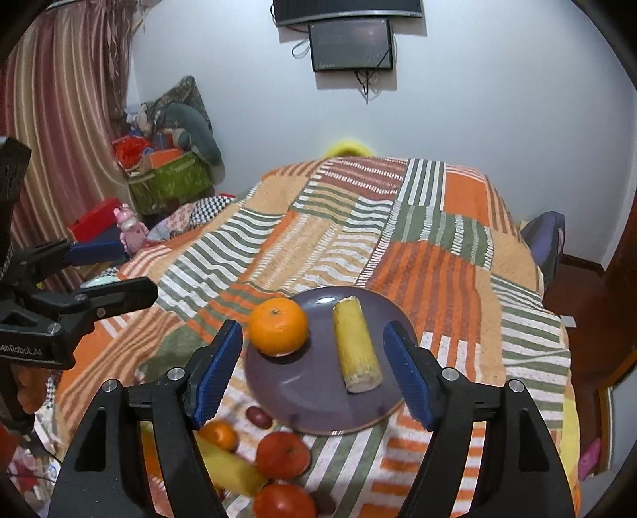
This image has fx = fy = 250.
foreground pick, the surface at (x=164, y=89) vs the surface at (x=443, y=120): the surface at (x=443, y=120)
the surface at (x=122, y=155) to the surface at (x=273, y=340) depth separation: 91.9 centimeters
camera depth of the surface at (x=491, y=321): 25.4 centimeters
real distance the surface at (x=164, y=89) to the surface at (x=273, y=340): 197.5 centimeters
